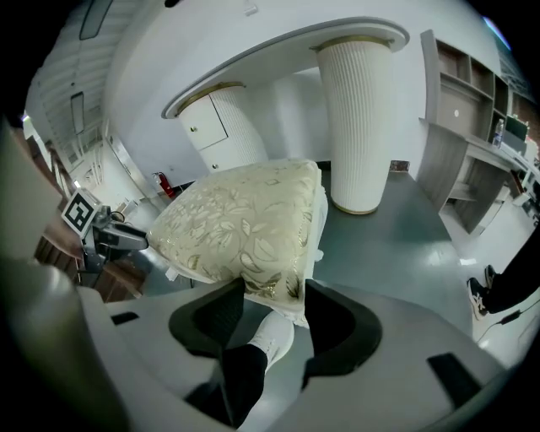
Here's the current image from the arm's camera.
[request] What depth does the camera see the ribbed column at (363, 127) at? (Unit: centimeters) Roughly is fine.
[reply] 30 centimeters
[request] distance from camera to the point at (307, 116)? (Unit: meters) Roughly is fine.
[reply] 0.65 meters
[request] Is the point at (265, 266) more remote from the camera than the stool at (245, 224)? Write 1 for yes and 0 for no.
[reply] 0
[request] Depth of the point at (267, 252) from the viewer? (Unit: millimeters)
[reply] 112 millimeters
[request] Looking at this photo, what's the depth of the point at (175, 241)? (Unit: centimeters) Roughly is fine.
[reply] 15 centimeters
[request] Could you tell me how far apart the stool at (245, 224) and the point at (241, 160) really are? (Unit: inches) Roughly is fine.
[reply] 23 inches
